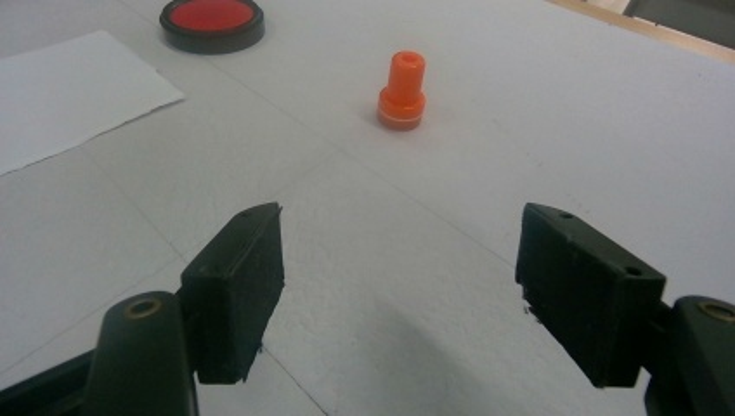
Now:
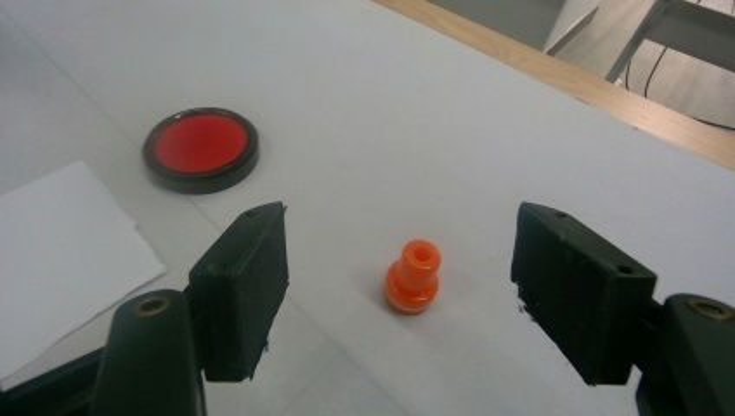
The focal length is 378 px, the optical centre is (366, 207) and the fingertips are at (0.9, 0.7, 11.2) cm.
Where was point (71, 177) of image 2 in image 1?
[96, 42]
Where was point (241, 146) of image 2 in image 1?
[249, 15]
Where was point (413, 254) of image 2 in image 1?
[401, 59]
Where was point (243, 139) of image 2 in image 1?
[250, 12]
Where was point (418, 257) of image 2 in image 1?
[405, 59]
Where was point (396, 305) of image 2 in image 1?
[389, 119]
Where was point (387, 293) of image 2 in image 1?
[381, 111]
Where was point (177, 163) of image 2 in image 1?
[191, 24]
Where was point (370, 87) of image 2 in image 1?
out of view
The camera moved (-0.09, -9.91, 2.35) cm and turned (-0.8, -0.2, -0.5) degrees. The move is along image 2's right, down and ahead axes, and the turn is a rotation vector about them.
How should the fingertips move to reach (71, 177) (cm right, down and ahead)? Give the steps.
In image 1: (96, 42)
Lens distortion: small
Corrected for the turn = (96, 42) rotated by (0.8, 0.2, 0.5) degrees = (98, 34)
Shift in y = 34 - 177 = -143 px
Pixels from centre = 34 - 207 = -173 px
Depth = (focal length * move down - pixels from centre * move ahead) / shift = (378 * (-9.91) - (-173) * 2.35) / (-143) = (-3745.98 - (-406.55)) / (-143) = -3339.43 / (-143) = 23.4 cm
Right of the camera ≈ -18.5 cm
Down from the camera ≈ -1.9 cm
From the fingertips = (right, down, depth) - fingertips = (-18.5, -1.9, 23.4) - (0.9, 0.7, 11.2) = (-19.4, -2.6, 12.2) cm
Between the fingers? no
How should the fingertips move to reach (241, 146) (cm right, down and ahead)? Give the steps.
In image 1: (249, 15)
Lens distortion: small
Corrected for the turn = (249, 15) rotated by (0.8, 0.2, 0.5) degrees = (251, 8)
Shift in y = 8 - 146 = -138 px
Pixels from centre = 8 - 207 = -199 px
Depth = (focal length * move down - pixels from centre * move ahead) / shift = (378 * (-9.91) - (-199) * 2.35) / (-138) = (-3745.98 - (-467.65)) / (-138) = -3278.33 / (-138) = 23.8 cm
Right of the camera = (x - centre x) * depth / focal length = (241 - 366) * 23.8 / 378 = -7.9 cm
Down from the camera = (y - centre y) * depth / focal length = (146 - 207) * 23.8 / 378 = -3.8 cm
From the fingertips = (right, down, depth) - fingertips = (-7.9, -3.8, 23.8) - (0.9, 0.7, 11.2) = (-8.8, -4.5, 12.6) cm
Between the fingers? no
